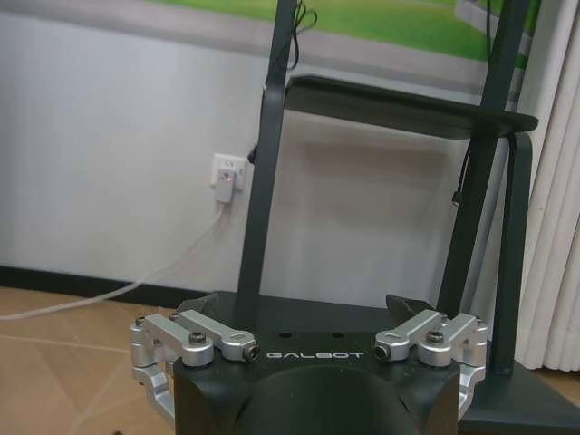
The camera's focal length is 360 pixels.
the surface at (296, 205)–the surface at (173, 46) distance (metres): 0.498
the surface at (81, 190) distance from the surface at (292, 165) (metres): 0.549
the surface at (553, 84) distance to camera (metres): 0.804
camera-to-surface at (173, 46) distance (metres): 0.866
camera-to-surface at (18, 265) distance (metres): 0.932
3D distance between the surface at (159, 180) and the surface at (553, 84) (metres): 0.969
